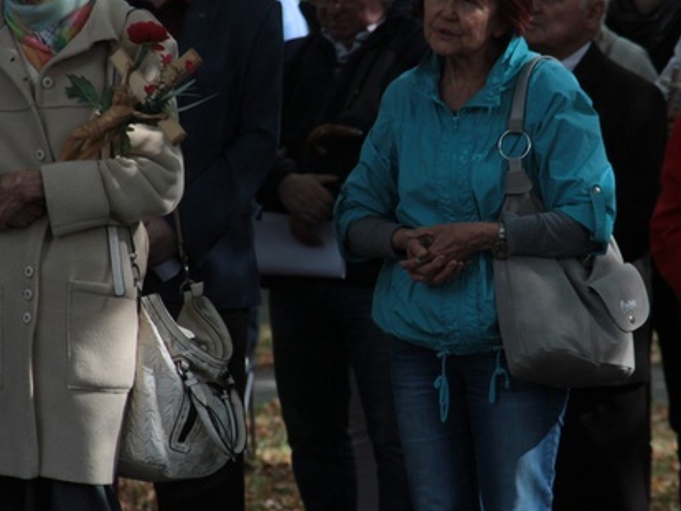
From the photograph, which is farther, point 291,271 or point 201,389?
point 291,271

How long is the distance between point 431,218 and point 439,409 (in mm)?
523

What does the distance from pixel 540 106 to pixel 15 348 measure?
1.60 meters

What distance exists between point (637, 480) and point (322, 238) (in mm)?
2357

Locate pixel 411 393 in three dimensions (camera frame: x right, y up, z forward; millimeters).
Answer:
(193, -376, 10266)

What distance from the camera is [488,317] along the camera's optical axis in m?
9.97

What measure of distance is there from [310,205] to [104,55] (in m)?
2.86

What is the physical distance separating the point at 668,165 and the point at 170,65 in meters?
1.72

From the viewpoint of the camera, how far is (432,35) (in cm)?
1032

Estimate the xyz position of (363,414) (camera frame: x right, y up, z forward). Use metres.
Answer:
(0.09, -0.65, 15.30)

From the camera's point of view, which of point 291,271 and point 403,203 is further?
point 291,271

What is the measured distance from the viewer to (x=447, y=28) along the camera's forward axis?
10.3 m

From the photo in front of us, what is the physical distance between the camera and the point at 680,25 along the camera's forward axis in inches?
576

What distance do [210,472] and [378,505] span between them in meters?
4.08

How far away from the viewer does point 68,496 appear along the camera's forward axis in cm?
1055

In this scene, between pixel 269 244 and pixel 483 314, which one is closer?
pixel 483 314

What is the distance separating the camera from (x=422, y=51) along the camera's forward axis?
546 inches

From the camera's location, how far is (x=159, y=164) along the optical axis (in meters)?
10.7

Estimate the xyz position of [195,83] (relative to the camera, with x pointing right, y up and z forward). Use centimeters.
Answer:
(-46, 55, 1207)

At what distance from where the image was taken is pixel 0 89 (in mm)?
10752

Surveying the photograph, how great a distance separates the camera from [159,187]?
420 inches
